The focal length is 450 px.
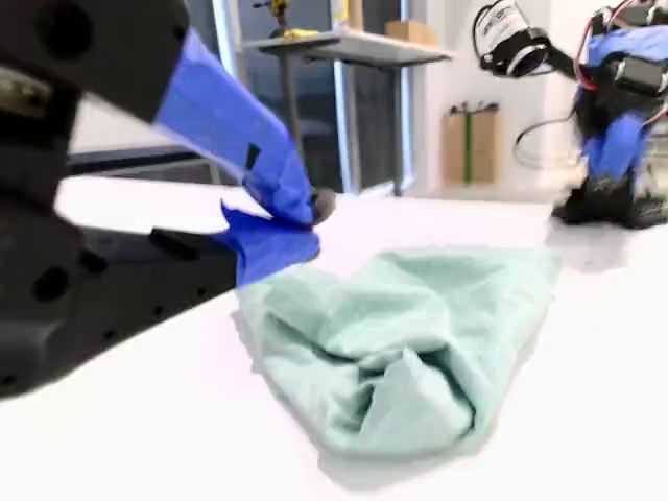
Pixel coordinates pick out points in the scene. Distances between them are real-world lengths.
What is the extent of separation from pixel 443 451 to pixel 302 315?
0.094 meters

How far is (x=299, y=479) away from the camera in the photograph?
0.154m

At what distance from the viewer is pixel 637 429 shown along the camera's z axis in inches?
6.87

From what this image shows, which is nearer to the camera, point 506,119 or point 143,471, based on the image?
point 143,471

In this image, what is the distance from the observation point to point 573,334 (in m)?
0.251

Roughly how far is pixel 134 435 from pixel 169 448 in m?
0.019

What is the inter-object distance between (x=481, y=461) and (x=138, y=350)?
0.608 ft

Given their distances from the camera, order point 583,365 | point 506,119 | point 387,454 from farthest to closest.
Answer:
point 506,119 → point 583,365 → point 387,454

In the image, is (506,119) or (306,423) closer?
(306,423)

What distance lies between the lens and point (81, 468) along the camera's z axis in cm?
16.3

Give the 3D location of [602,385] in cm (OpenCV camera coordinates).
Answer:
(10.8, 7.0, 20.3)

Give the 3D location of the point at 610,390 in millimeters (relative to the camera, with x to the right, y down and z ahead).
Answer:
(109, 71, 199)

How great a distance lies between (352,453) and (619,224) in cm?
43.9

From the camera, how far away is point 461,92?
10.046 ft

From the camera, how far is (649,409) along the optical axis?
18.6cm

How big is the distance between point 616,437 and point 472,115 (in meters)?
3.130

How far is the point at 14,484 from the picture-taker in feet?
0.514

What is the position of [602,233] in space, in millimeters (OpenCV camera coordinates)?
(248, -9, 461)

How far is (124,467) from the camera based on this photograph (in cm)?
16.3

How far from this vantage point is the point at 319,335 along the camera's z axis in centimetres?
21.8

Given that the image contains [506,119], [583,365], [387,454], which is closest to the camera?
[387,454]

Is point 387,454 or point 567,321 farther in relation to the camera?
point 567,321

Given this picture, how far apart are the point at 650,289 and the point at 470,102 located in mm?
3004
